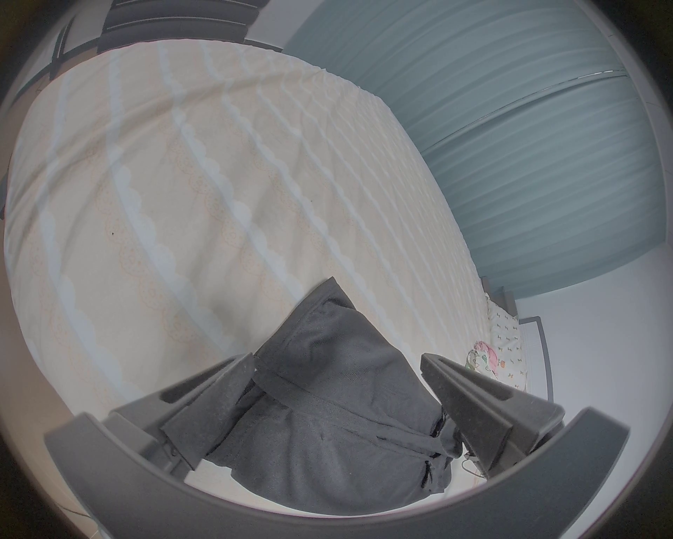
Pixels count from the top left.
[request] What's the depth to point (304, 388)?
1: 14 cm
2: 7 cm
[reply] 1
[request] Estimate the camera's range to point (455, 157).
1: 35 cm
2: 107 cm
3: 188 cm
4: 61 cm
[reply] 2
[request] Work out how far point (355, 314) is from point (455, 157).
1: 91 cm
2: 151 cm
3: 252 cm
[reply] 2
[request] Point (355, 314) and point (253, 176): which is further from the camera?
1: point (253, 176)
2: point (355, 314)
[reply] 2
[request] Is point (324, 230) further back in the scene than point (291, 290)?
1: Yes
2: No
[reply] 1
